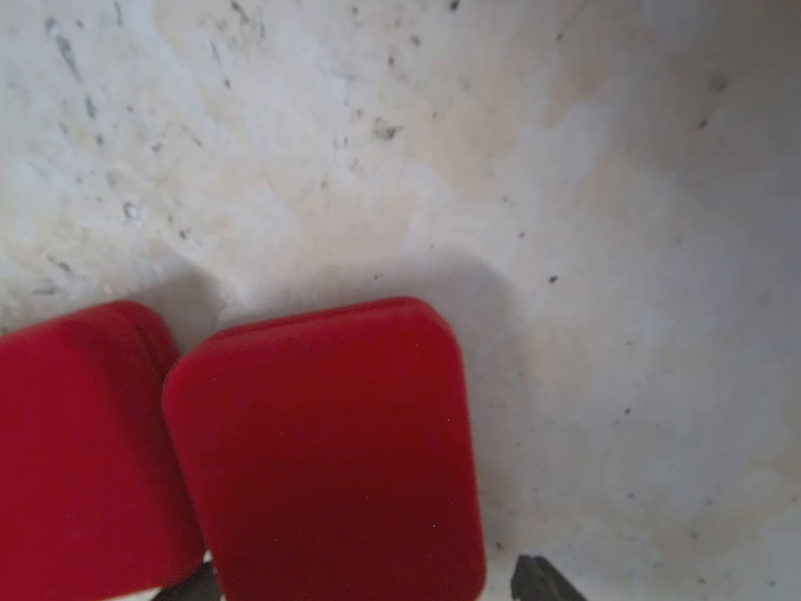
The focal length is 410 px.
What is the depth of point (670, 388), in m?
0.09
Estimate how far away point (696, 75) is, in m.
0.07
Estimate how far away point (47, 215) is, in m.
0.08
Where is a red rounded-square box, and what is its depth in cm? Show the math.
Location: (315, 408)
Endpoints: (189, 490), (471, 449)
Apparent size = √((471 - 189)² + (490 - 449)²) = 285 px
True size ≈ 5.2 cm
Depth = focal length · true size / apparent size = 410 · 5.2 / 285 = 7.5 cm
